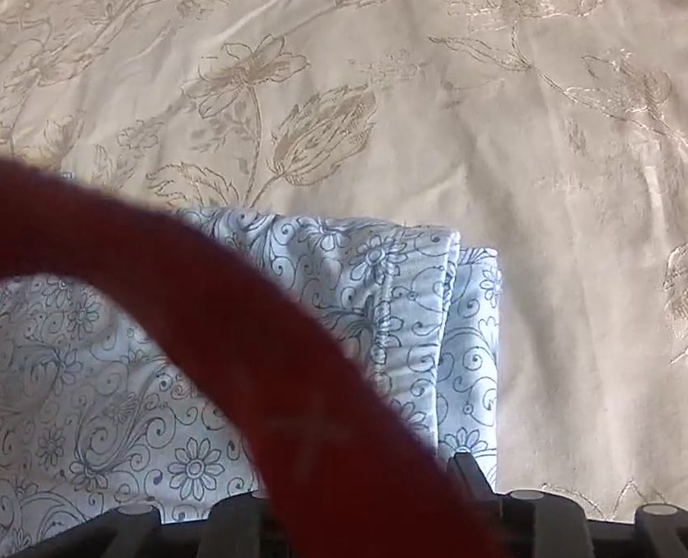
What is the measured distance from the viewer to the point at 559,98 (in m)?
0.262

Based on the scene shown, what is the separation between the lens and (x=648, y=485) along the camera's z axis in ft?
0.584

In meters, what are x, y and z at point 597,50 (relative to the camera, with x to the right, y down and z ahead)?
(0.125, -0.118, 0.275)

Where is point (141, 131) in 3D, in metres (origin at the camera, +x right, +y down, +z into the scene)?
(-0.118, -0.087, 0.337)

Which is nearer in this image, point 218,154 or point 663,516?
point 663,516

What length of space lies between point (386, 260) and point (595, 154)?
107 mm

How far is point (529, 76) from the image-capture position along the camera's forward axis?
0.273 meters

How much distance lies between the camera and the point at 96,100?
0.364m

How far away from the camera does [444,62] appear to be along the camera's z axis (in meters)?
0.290

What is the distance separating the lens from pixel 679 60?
25.9 cm

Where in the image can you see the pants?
(102,412)

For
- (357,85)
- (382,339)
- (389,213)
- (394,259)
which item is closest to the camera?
(382,339)

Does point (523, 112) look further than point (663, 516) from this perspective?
Yes

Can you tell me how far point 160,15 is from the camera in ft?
1.303

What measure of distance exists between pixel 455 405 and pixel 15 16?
1.827 feet

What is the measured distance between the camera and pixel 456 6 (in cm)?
31.4

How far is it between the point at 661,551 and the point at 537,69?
25.2 cm

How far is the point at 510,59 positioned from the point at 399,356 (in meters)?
0.178
